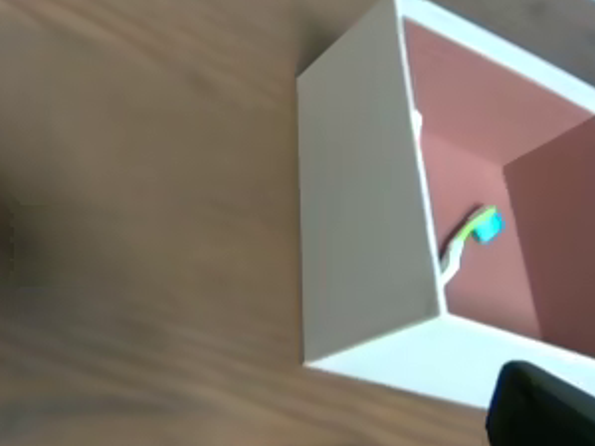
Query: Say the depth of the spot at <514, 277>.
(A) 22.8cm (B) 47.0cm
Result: B
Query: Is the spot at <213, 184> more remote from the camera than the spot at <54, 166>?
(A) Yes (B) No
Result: A
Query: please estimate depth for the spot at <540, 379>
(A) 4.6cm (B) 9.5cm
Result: B
